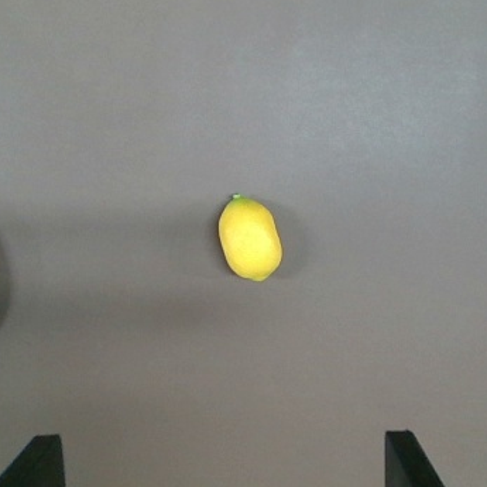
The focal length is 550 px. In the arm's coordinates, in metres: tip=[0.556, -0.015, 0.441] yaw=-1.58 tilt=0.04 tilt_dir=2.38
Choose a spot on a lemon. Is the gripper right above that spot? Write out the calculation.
Lemon: at (250, 242)
Where the gripper would land: (257, 244)
Offset right in the image: about -0.007 m
Offset up in the image: about 0.002 m
Image right, in the arm's axes = (cos(yaw), sin(yaw)) = (cos(-1.58), sin(-1.58)) = (-0.009, -1.000)
Image up, in the arm's axes = (-sin(yaw), cos(yaw)) = (1.000, -0.009)
Move = offset right * image right + offset up * image up = -0.007 * (-0.009, -1.000) + 0.002 * (1.000, -0.009) = (0.002, 0.007) m
Target = tip + move = (0.556, -0.015) + (0.002, 0.007) = (0.558, -0.008) m
Distance to move = sqrt(0.002^2 + 0.007^2) = 0.007 m
Lined up (within 0.02 m)? 0.007 < 0.02, so yes
